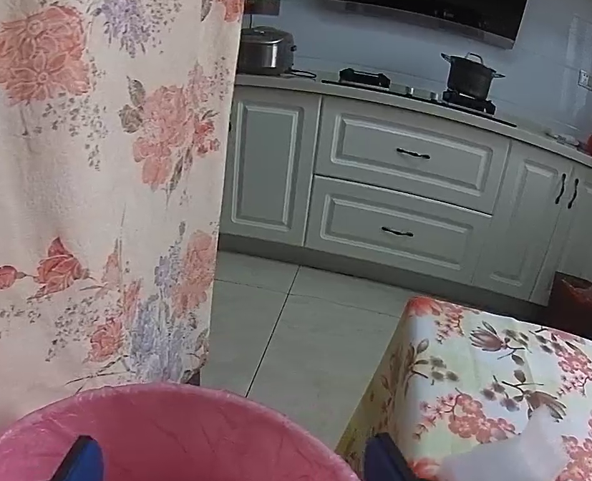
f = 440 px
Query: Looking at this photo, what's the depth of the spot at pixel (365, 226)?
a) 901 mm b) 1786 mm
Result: b) 1786 mm
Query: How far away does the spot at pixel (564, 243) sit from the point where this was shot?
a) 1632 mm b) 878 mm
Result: a) 1632 mm
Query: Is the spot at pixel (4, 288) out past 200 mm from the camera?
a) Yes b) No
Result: a) Yes
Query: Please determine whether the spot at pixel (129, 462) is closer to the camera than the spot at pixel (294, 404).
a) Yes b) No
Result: a) Yes
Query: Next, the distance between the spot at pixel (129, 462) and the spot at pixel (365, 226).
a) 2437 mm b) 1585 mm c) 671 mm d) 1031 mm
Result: b) 1585 mm
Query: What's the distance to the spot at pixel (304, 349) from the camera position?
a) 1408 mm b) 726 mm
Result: a) 1408 mm
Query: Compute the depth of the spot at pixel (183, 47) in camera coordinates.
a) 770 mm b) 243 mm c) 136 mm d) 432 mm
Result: d) 432 mm
